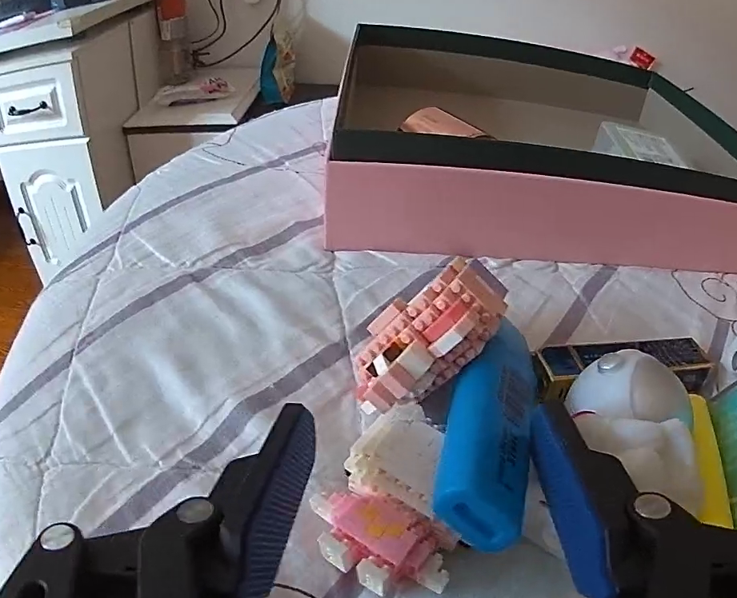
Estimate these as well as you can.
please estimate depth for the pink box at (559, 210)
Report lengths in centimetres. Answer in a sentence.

The distance between the camera and the pink box at (559, 210) comes out to 21.2 centimetres.

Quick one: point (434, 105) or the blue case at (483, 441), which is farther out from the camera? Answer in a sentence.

Of the blue case at (483, 441) and point (434, 105), the one sitting further away is point (434, 105).

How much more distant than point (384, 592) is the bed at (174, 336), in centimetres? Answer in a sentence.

The depth gap between point (384, 592) and the farther bed at (174, 336) is 6.5 centimetres.

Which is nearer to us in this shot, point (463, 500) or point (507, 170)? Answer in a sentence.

In the comparison between point (463, 500) and point (507, 170), the closer to the camera is point (463, 500).

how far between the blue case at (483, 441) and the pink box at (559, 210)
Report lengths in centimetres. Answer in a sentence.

The pink box at (559, 210) lies at a distance from the blue case at (483, 441) of about 14.0 centimetres.

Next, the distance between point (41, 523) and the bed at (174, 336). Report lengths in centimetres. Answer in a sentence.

distance from point (41, 523) to the bed at (174, 336) is roughly 8.6 centimetres

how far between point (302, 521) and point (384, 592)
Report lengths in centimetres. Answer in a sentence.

The vector from point (302, 521) to point (384, 592) has a length of 3.1 centimetres.

